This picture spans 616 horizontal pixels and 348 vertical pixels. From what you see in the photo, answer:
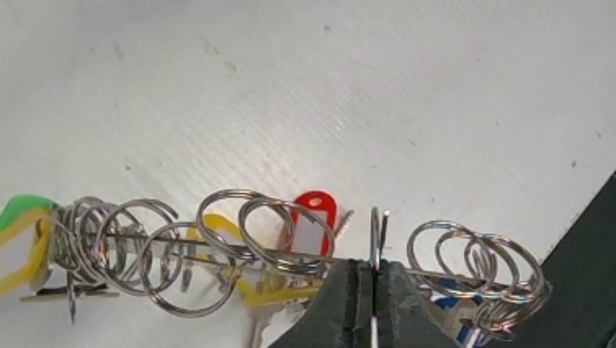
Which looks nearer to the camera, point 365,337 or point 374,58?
point 365,337

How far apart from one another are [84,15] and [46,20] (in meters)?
0.016

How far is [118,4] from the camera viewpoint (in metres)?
0.349

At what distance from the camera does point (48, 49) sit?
0.337 m

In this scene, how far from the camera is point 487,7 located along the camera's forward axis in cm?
40.2

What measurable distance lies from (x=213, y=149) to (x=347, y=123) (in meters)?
0.070

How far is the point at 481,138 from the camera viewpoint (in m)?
0.386

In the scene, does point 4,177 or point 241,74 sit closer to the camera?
point 4,177

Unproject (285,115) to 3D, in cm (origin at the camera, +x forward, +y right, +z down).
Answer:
(36.0, -1.0, -2.9)

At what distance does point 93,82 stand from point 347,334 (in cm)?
27.0

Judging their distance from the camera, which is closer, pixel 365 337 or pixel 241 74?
pixel 365 337

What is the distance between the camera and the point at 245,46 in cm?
36.2

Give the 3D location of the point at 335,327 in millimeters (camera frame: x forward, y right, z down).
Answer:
(102, 4, 22)

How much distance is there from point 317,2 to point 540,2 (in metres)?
0.137

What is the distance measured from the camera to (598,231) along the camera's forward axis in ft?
1.303

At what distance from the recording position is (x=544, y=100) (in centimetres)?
40.1

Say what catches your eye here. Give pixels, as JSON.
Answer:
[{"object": "red tag", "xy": [312, 218]}, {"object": "keyring", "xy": [510, 267]}, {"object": "green-and-yellow tag", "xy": [17, 247]}]

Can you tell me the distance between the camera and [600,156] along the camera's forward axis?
404mm
